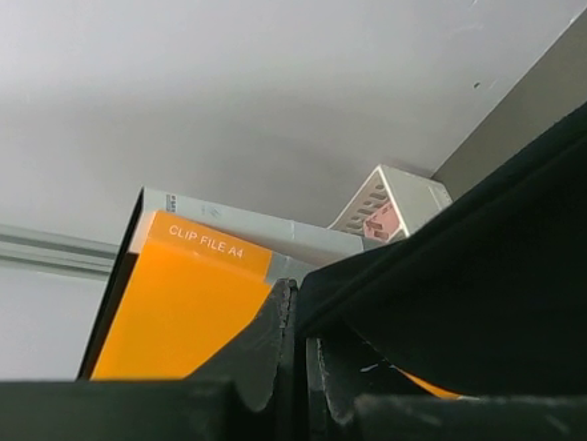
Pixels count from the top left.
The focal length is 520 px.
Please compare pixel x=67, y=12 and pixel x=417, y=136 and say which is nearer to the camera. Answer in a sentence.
Looking at pixel x=67, y=12 and pixel x=417, y=136, the camera sits closer to pixel x=67, y=12.

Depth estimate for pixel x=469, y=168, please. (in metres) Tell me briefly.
Pixel x=469, y=168 sits 0.533 m from the camera.

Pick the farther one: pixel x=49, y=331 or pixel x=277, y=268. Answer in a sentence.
In terms of distance to the camera, between pixel x=49, y=331 and pixel x=277, y=268 the larger belongs to pixel x=49, y=331.

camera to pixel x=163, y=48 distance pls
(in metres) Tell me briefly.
Pixel x=163, y=48 appears at a camera distance of 0.420 m.

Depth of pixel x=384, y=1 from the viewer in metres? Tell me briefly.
Looking through the camera, pixel x=384, y=1 is about 0.420 m away.

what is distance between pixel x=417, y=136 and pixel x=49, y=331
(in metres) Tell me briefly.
Straight-line distance, pixel x=417, y=136 to pixel x=49, y=331: 0.422 m.

